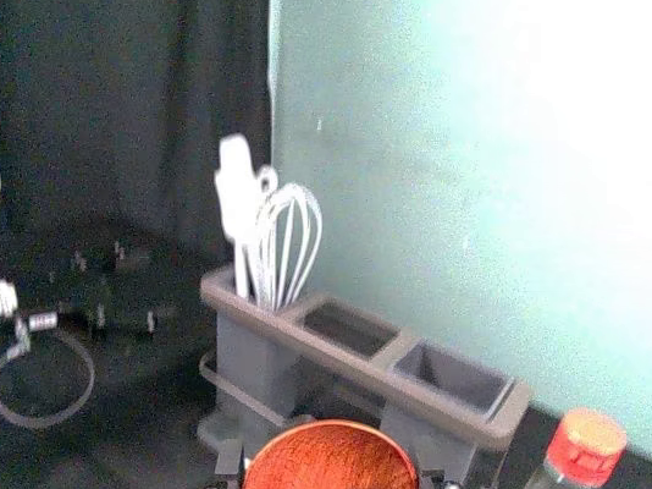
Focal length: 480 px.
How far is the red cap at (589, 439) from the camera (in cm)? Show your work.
Real span ≈ 3.9 cm
Endpoints: (570, 480), (602, 414)
Span in the image = √((602 − 570)² + (480 − 414)²) = 73 px
Distance from the camera = focal length × real span ÷ span in the image = 480 × 3.9 ÷ 73 = 25.6 cm
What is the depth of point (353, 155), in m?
0.89
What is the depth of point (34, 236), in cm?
79.1
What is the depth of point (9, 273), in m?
0.69
